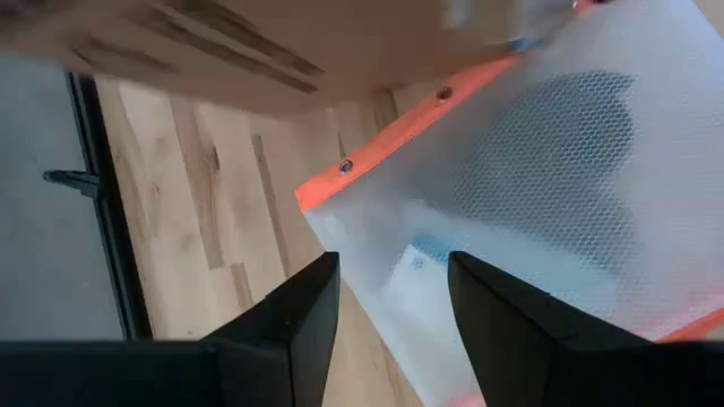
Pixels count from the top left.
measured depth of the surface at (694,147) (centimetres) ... 25.3
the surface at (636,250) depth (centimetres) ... 26.4
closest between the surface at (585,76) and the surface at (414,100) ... surface at (585,76)
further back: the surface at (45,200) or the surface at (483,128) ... surface at (45,200)
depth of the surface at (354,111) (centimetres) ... 34.0
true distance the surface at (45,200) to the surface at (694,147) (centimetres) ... 64.0
